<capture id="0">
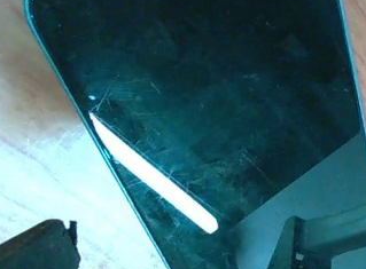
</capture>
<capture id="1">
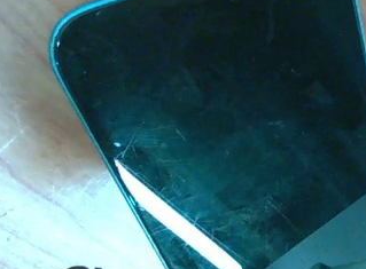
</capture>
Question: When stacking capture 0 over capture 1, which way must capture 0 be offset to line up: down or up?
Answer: down

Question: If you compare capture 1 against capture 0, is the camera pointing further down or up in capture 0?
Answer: down

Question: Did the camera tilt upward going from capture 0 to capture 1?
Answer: yes

